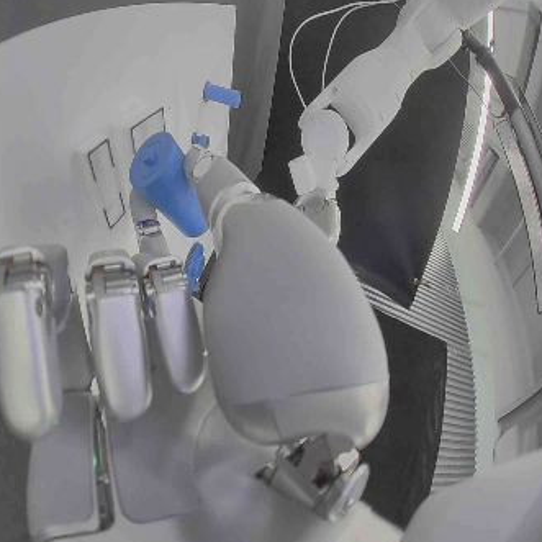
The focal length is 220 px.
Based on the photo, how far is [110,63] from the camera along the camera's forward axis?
0.286ft

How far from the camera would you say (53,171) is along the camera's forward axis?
77mm

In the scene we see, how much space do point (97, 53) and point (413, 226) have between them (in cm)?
117.8

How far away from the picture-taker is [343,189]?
3.022ft

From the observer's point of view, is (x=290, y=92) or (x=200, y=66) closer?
(x=200, y=66)

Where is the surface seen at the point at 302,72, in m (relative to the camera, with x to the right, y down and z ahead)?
(0.143, -0.560, 0.669)

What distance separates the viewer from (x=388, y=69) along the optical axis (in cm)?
28.6

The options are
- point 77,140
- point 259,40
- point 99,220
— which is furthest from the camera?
point 259,40

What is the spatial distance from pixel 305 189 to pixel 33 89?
0.33 m

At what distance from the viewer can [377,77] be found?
289mm

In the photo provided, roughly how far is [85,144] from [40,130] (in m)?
0.03

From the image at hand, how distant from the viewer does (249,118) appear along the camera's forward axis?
1.508 ft

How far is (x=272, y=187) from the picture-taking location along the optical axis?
3.189ft

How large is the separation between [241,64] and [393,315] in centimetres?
120.2

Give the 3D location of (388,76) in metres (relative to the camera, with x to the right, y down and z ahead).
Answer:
(0.213, -0.241, 0.288)

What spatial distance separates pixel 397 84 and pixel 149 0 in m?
0.37

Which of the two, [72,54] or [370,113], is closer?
[72,54]

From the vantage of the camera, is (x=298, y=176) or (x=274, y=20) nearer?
(x=298, y=176)

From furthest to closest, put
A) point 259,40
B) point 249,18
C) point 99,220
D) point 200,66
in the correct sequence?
point 259,40 > point 249,18 > point 200,66 > point 99,220

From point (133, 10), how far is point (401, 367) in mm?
1289

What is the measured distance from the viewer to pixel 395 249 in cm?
104.3

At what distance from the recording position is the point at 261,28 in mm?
334

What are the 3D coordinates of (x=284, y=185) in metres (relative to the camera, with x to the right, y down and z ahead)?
(0.064, -0.299, 0.954)
